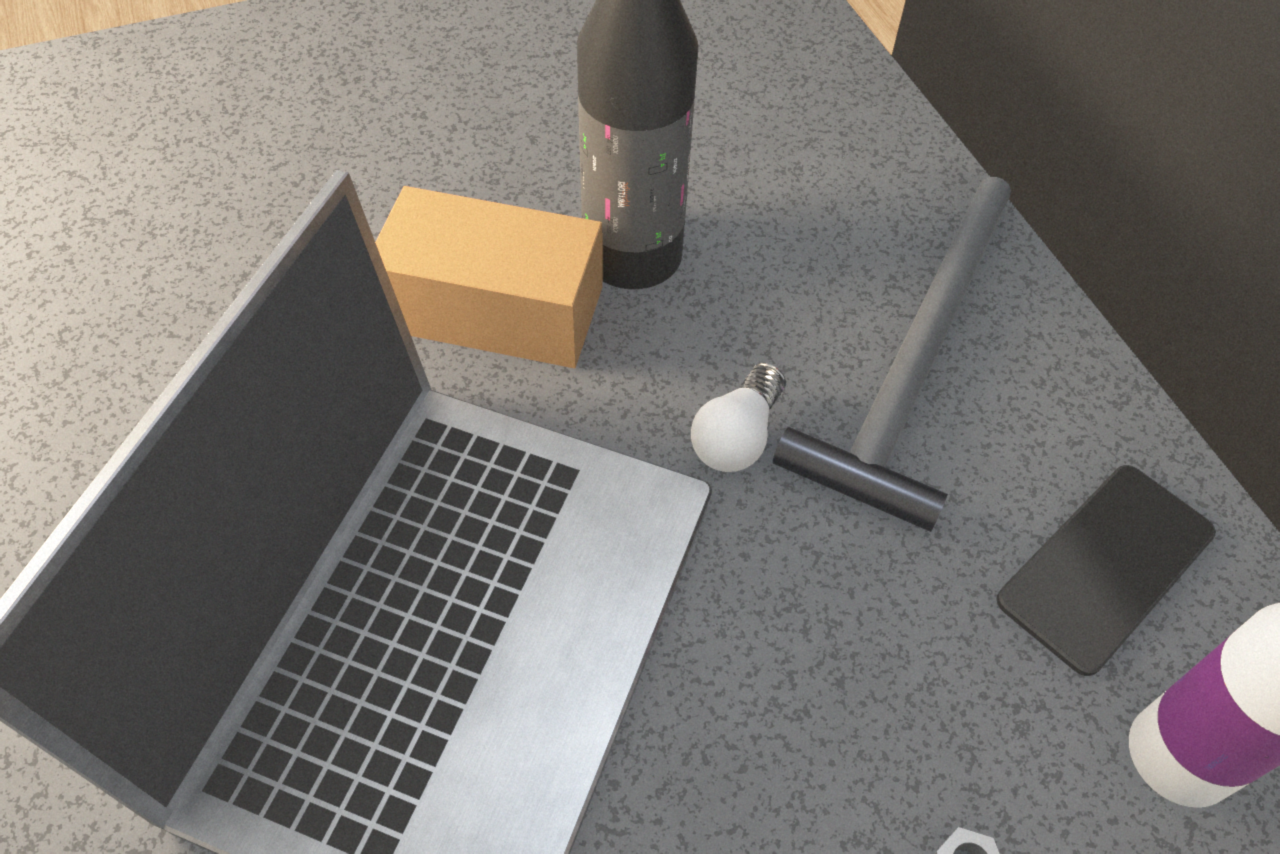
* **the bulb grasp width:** 1.6 in
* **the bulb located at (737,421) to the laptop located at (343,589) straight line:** 10.3 in
